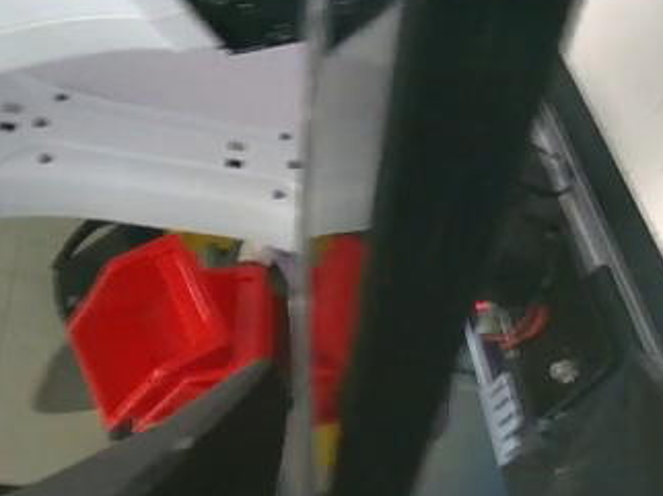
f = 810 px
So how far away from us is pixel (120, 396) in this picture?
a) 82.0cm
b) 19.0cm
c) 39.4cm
a) 82.0cm
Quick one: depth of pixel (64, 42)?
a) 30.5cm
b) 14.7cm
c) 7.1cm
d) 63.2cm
a) 30.5cm
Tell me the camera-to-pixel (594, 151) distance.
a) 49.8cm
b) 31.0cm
a) 49.8cm
